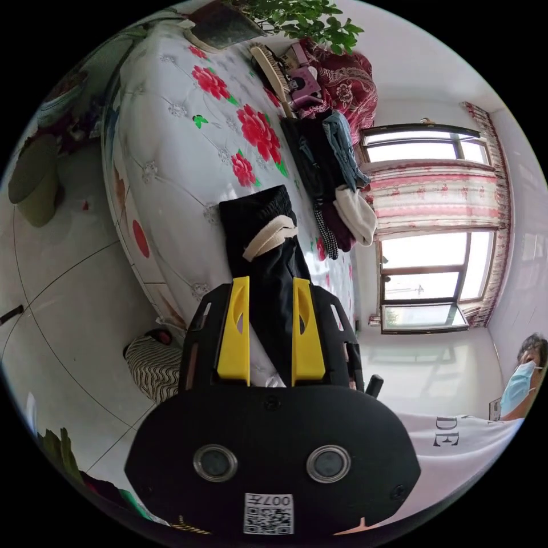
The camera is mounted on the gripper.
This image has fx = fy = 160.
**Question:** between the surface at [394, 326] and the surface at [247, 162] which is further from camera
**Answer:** the surface at [394, 326]

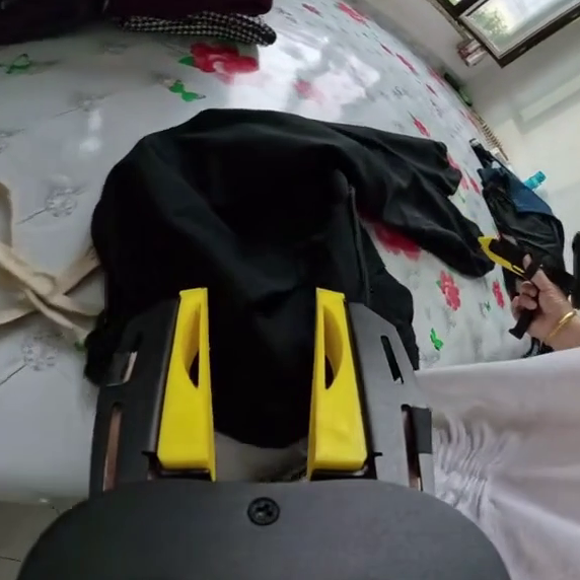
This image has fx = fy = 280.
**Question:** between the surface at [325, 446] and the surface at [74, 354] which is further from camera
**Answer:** the surface at [74, 354]

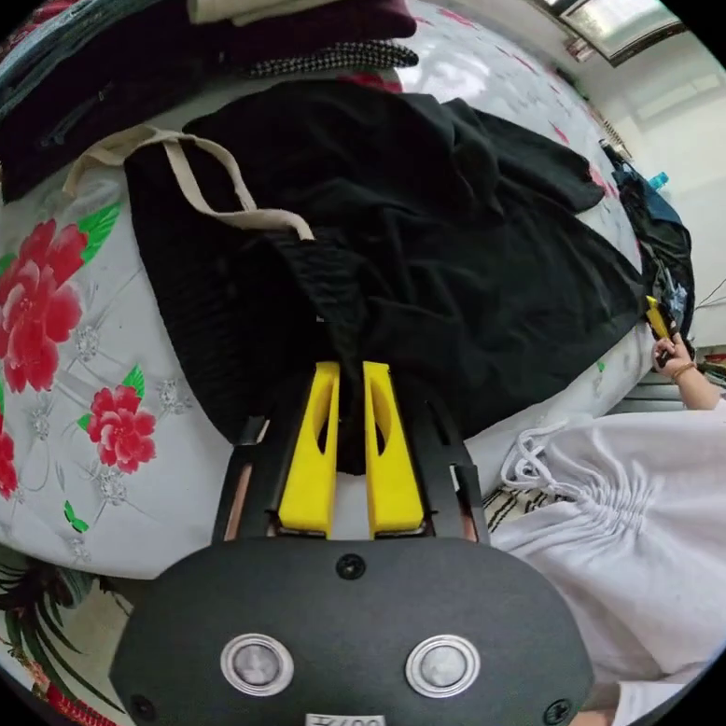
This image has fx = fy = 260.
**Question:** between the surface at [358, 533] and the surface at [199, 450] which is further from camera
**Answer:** the surface at [358, 533]

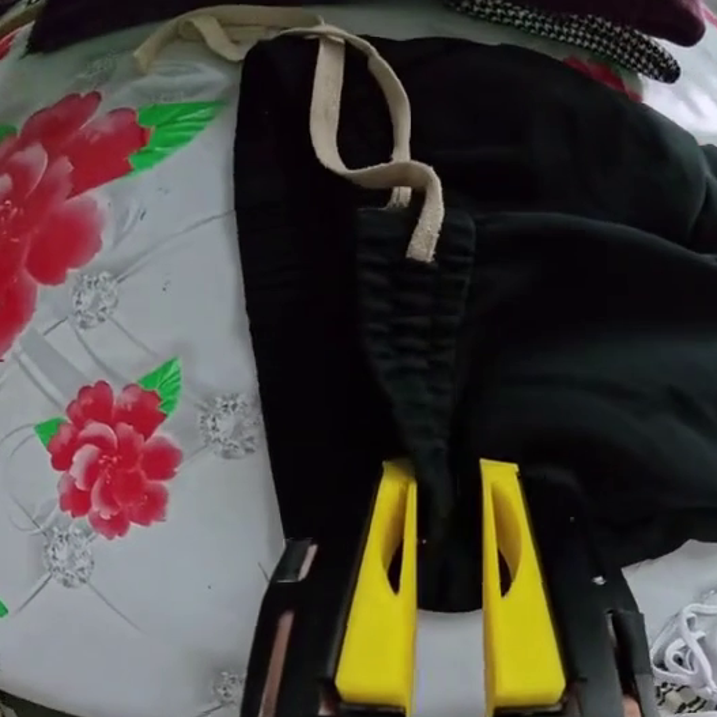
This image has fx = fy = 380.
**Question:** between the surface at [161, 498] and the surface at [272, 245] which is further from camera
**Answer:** the surface at [272, 245]

